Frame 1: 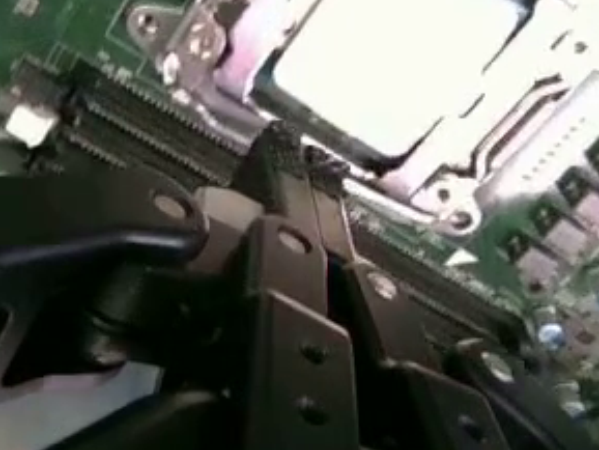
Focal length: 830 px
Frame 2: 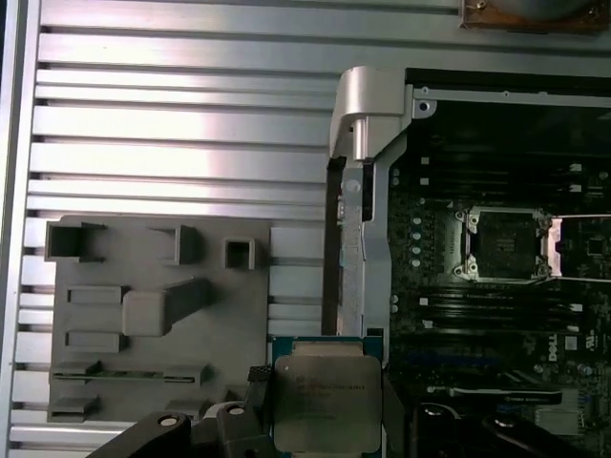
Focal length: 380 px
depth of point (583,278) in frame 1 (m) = 0.230
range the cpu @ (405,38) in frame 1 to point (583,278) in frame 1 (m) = 0.090
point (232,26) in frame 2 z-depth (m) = 0.407
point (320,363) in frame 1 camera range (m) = 0.091
